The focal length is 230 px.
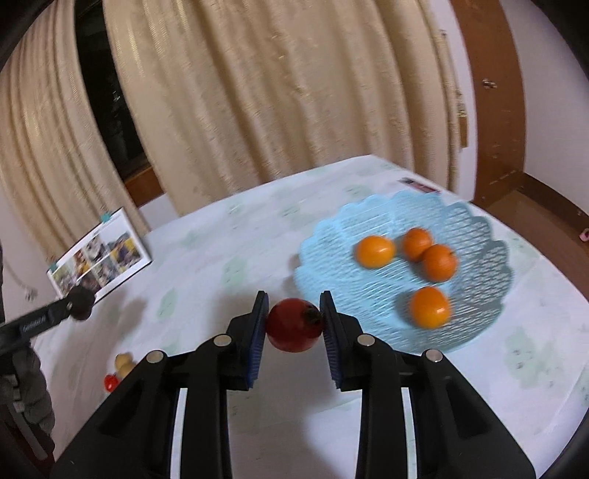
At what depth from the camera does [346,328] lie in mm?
86

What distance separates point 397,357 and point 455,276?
189 mm

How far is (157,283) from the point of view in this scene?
14.28 inches

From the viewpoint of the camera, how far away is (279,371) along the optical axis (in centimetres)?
18.7

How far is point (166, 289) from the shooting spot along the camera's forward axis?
341 millimetres

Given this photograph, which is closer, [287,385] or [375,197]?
[287,385]

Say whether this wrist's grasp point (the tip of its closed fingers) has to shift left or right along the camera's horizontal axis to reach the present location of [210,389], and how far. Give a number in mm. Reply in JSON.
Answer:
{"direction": "left", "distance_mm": 25}

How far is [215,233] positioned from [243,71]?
17.91 inches

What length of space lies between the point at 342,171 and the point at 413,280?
13.73 inches

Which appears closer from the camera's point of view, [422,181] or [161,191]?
[422,181]

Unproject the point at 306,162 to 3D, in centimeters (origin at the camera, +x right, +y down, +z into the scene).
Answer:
(4.8, -26.7, 73.2)

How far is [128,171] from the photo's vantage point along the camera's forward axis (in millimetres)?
733

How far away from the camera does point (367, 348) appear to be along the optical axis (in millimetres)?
71

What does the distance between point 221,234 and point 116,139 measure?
764 millimetres

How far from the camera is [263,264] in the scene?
0.322 m

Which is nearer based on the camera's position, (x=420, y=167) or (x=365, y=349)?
(x=365, y=349)

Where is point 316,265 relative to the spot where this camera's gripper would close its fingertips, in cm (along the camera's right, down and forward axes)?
(2.4, -1.2, 10.6)

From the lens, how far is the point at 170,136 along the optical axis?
23.66 inches

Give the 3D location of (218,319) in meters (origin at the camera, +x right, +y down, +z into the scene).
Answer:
(-0.092, 0.097, 0.260)

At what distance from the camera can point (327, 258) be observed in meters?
0.250

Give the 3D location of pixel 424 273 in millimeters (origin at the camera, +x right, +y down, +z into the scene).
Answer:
(147, 35, 219)

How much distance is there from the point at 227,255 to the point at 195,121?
0.446 meters

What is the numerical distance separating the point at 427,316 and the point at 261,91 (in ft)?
2.471

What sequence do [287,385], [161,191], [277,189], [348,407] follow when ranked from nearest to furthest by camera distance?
1. [348,407]
2. [287,385]
3. [277,189]
4. [161,191]

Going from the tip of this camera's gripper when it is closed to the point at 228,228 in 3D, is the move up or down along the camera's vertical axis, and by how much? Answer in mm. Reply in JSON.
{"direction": "up", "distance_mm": 62}

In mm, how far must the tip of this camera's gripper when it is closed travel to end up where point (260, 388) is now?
113

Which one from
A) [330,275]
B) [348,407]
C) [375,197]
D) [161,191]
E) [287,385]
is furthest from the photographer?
[161,191]
